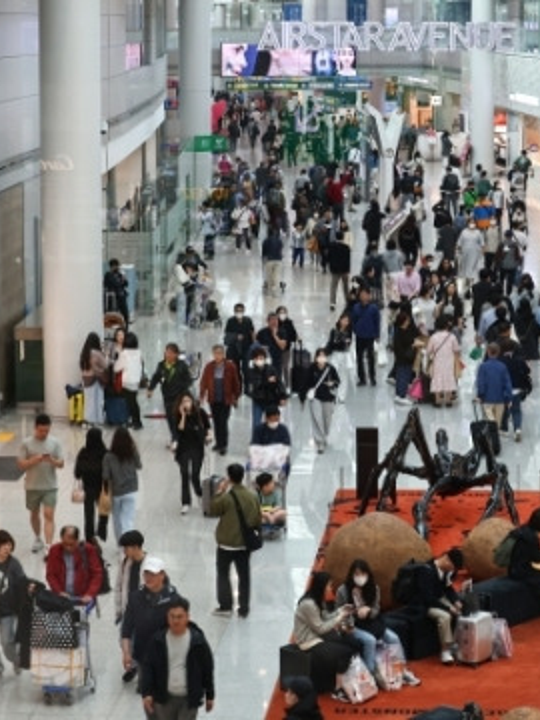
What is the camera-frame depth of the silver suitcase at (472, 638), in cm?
1601.6
